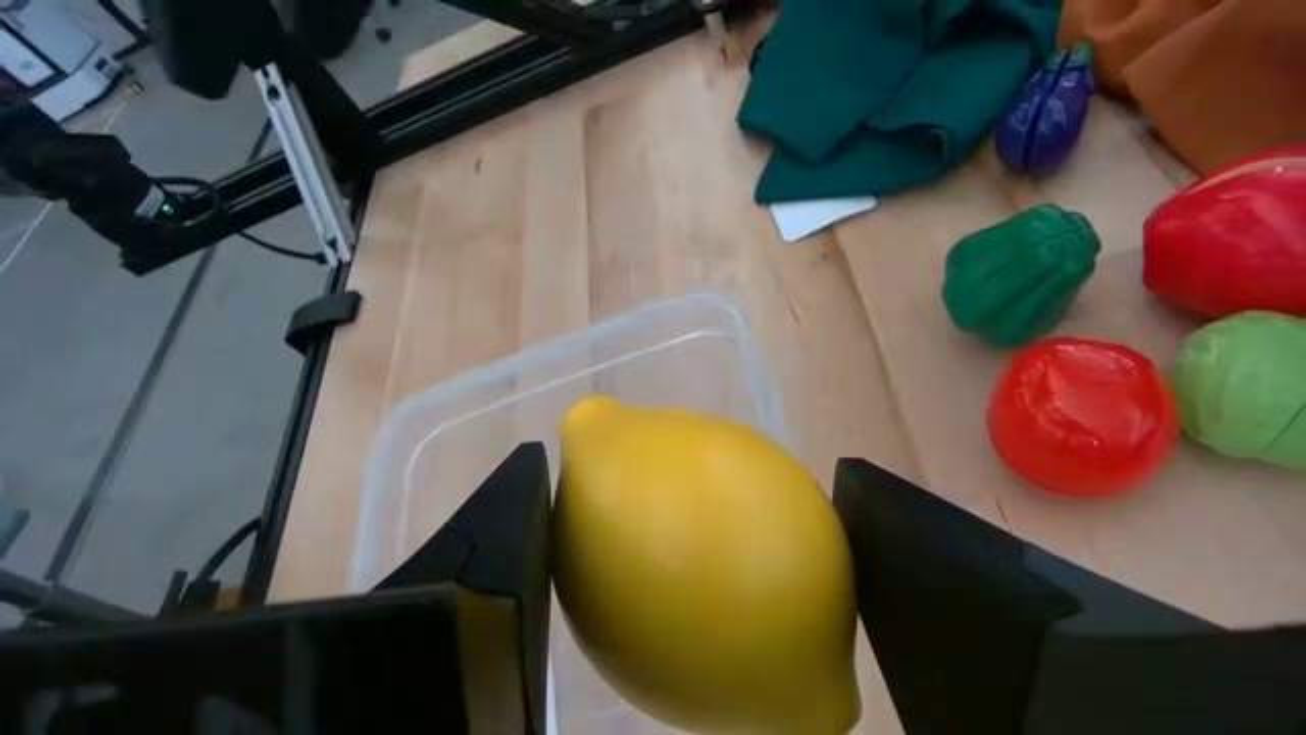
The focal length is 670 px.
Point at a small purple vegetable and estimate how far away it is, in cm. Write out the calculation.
Pixel: (1045, 117)
Opposite edges: (1012, 170), (1090, 57)
Size in pixels = sqrt((1090 - 1012)^2 + (170 - 57)^2) = 137 px
Physical size: about 6.4 cm
Depth = focal length * physical size / size in pixels = 670 * 6.4 / 137 = 31.3 cm
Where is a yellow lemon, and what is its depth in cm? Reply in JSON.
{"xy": [702, 568], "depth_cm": 8.2}
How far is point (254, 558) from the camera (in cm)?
36.5
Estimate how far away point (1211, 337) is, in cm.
20.8
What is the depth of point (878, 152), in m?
0.342
